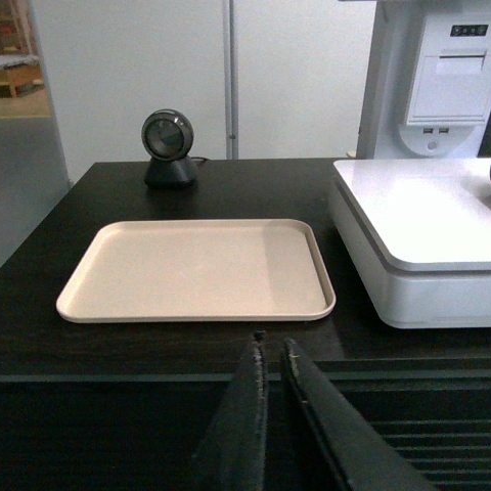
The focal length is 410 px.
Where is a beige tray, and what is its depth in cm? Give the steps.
Position in the image: (186, 270)
Edges: (74, 271), (324, 269)
Size in pixels = √((324 − 74)² + (271 − 269)²) = 250 px
Physical size ≈ 29.8 cm
Depth = focal length × physical size / size in pixels = 410 × 29.8 / 250 = 48.9 cm
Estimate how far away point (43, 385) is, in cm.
39.5
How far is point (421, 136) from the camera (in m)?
0.631
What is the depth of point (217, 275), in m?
0.496
